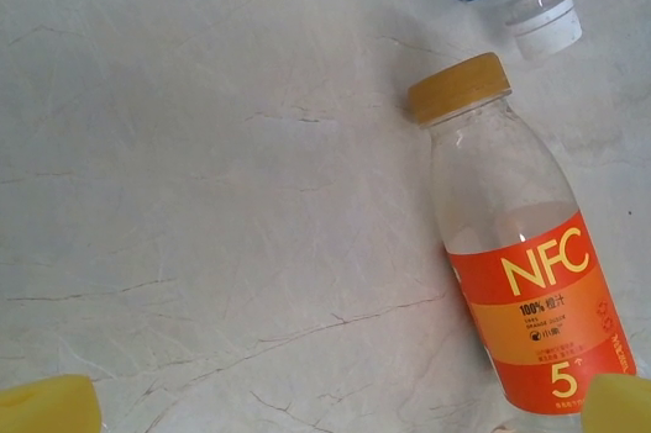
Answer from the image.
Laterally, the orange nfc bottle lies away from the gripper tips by 3 inches to the right.
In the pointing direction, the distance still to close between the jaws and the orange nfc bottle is 4 inches.
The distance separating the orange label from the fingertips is 5 inches.
